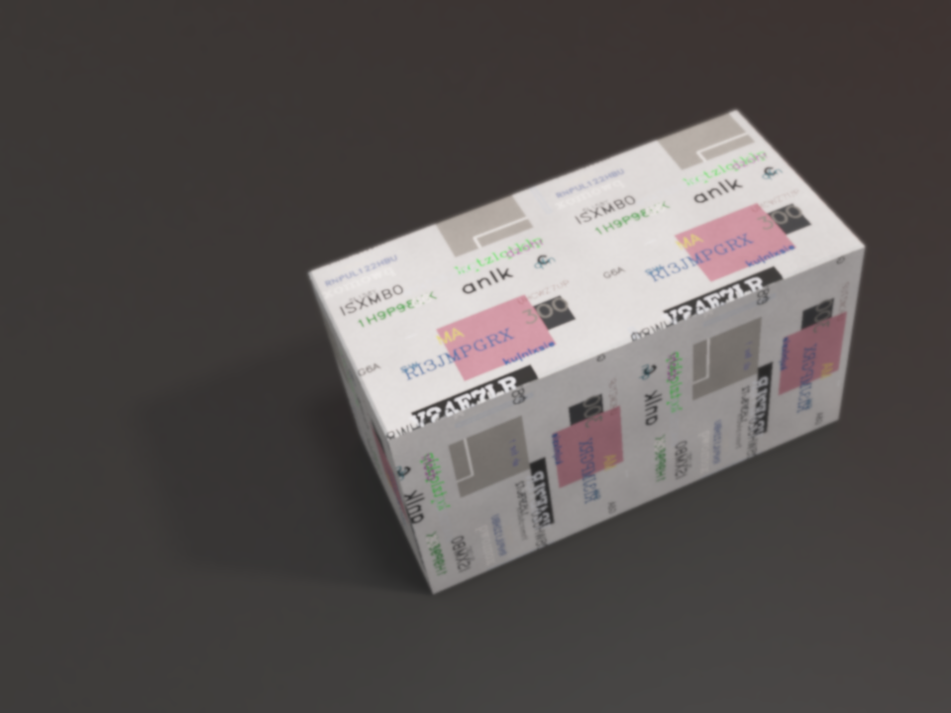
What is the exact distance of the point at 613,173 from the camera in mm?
343

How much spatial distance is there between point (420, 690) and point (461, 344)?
9.4 centimetres

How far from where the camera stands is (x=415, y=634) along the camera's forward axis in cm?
34.2

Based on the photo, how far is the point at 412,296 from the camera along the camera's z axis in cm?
32.3

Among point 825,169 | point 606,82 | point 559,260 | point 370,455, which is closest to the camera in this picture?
point 559,260

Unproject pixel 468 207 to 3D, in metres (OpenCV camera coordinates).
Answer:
(-0.003, -0.053, 0.449)

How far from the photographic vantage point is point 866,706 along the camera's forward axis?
0.313m

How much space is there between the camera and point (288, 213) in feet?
1.506

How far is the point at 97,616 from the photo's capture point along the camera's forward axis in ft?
1.174

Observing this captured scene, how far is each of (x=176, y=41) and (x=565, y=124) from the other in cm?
18.1

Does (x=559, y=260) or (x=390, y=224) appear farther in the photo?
(x=390, y=224)

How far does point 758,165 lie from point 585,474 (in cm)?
9.5

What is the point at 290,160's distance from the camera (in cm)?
47.8

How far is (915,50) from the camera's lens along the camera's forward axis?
47.5 cm

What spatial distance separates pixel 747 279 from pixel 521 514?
86mm

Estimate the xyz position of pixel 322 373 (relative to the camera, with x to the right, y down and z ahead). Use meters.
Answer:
(-0.049, 0.006, 0.407)

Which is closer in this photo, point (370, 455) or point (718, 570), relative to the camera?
point (718, 570)

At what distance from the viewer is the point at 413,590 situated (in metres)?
0.351

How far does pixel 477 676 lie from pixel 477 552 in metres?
0.033

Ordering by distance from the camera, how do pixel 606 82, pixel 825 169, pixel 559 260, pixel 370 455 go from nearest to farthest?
pixel 559 260 → pixel 370 455 → pixel 825 169 → pixel 606 82

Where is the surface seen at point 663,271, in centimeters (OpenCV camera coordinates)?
(4.7, -2.1, 31.7)

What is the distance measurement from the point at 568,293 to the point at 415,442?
0.180 ft

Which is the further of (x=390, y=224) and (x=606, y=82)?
(x=606, y=82)
